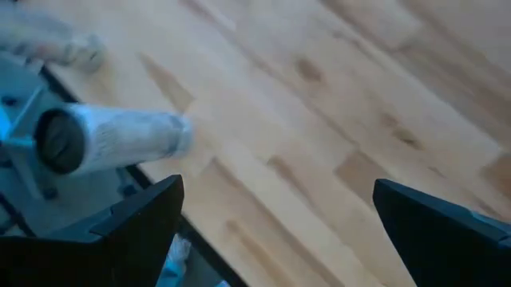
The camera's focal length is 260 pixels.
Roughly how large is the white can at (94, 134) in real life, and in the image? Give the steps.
True size ≈ 16.2 cm
Opposite edges: (36, 145), (185, 118)
Size in the image = sqrt((185 - 36)^2 + (145 - 118)^2) = 151 px
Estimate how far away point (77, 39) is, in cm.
33.2
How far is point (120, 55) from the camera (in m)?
0.369
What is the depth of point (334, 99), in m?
0.293
